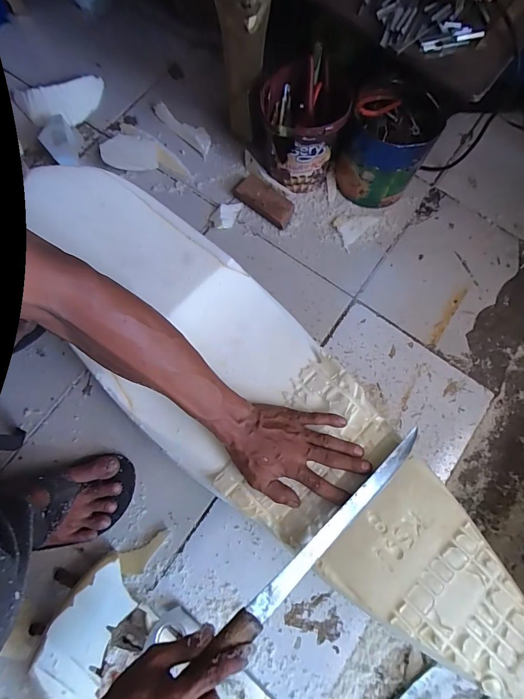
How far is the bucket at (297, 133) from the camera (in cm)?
65.6
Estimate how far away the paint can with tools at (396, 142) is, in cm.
66.6
